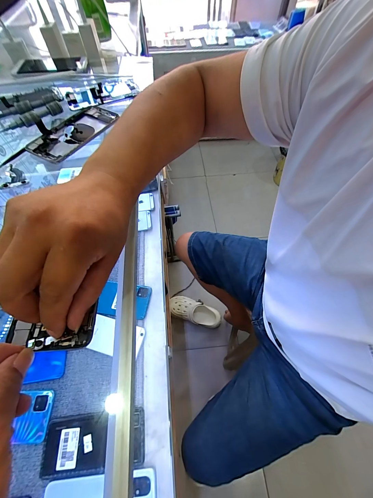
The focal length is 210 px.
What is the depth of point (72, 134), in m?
0.334
